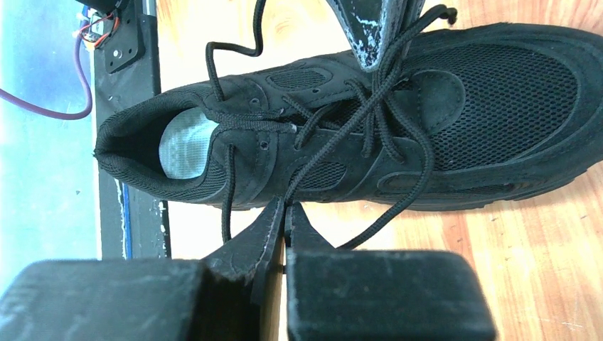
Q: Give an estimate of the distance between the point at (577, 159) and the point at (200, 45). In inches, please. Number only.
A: 12.3
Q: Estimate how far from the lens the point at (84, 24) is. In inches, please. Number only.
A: 17.0
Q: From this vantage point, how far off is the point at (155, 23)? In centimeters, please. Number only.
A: 36.1
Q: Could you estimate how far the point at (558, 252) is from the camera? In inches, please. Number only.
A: 6.3
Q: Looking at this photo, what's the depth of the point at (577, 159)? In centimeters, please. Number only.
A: 12.0
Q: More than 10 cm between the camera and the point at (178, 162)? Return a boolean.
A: True
